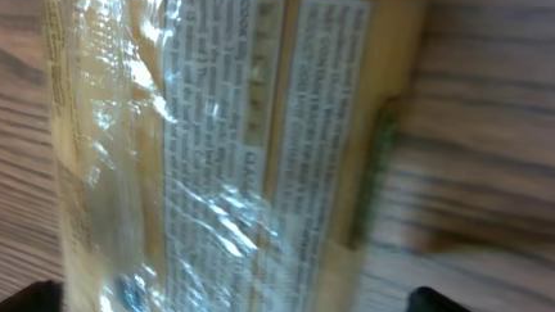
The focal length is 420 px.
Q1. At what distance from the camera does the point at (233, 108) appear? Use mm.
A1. 71

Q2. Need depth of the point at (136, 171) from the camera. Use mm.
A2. 78

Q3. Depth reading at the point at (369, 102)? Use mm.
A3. 75

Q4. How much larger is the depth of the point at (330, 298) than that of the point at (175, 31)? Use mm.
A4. 28

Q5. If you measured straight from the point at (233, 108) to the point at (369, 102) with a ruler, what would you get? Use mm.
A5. 24

